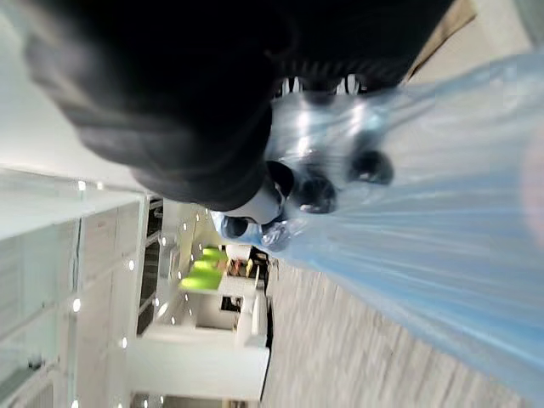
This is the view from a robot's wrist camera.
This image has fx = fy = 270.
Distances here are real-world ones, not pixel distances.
As the crow flies, the spot at pixel column 297, row 73 to the spot at pixel column 314, row 127 is 2.5 in.
In the real scene, the spot at pixel column 364, row 27 and the spot at pixel column 402, row 66 are separated by 0.6 in, point to point.
Measured from the camera, the closer of the spot at pixel column 364, row 27 and the spot at pixel column 314, row 127 is the spot at pixel column 364, row 27.
Along the camera's viewing axis, the spot at pixel column 402, row 66 is 2.4 in out.
From the lens, the spot at pixel column 318, row 161 is about 5.0 in away.
The distance from the camera to the spot at pixel column 240, row 172 is 2.6 in.
Seen from the camera, the spot at pixel column 297, row 73 lies at a depth of 2.3 in.
